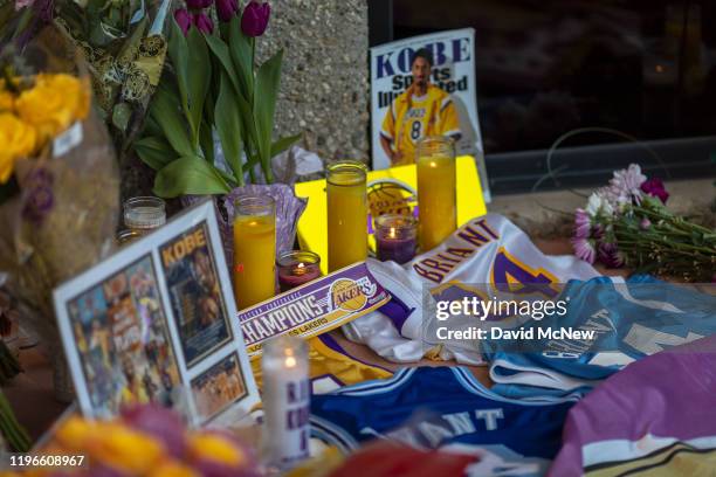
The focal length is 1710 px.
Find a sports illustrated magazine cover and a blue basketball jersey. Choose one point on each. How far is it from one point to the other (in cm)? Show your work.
Sports illustrated magazine cover: pixel (425, 97), depth ≈ 304.7 cm
Blue basketball jersey: pixel (442, 416), depth ≈ 227.4 cm
Gap in the image plane ≈ 49.0 cm
Depth gap = 304.7 - 227.4 = 77.3 cm
Distance = sqrt(gap in the image plane^2 + depth gap^2) = sqrt(49.0^2 + 77.3^2) = 91.5 cm
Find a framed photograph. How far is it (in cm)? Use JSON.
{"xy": [159, 325], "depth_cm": 213.1}
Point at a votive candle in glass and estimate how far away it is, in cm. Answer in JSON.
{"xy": [286, 401], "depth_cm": 204.2}
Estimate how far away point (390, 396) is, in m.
2.336
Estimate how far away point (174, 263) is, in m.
2.153
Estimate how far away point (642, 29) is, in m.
3.270
